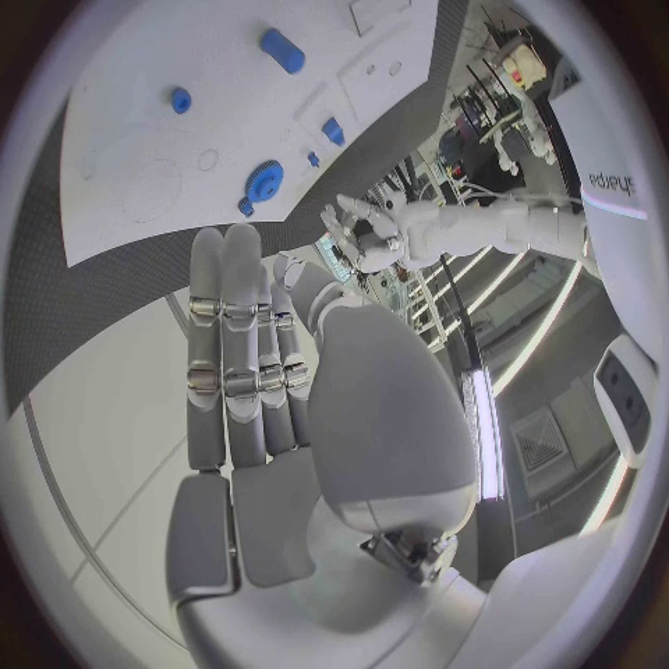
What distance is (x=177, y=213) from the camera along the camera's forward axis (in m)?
0.160

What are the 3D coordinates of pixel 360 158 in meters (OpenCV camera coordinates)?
(0.076, -0.328, 0.362)

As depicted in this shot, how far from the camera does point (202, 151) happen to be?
12.3 cm

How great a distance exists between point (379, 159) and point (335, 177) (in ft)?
0.568

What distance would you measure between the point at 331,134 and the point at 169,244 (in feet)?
0.828

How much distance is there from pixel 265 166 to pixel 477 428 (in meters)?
0.747

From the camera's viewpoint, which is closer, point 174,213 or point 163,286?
point 174,213

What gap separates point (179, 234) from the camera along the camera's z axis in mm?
189

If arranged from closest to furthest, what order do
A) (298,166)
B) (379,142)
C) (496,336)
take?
(298,166), (379,142), (496,336)

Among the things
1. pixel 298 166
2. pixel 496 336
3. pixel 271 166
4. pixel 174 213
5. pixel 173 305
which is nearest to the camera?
pixel 174 213

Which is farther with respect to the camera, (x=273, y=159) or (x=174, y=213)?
(x=273, y=159)

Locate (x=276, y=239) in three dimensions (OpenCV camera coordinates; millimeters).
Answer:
(-138, -205, 474)

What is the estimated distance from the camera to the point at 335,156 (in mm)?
295

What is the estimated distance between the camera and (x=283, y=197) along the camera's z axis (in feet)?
1.028

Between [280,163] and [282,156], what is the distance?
0.012m

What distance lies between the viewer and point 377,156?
0.406 meters

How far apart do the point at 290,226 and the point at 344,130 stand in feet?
0.881

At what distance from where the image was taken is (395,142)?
378 mm

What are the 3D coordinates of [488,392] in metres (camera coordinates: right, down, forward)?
(0.543, 0.160, 0.483)

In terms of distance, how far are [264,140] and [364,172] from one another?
39.1 centimetres

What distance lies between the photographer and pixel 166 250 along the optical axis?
18.9cm

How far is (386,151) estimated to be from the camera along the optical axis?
1.321 feet

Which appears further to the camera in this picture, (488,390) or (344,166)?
(488,390)
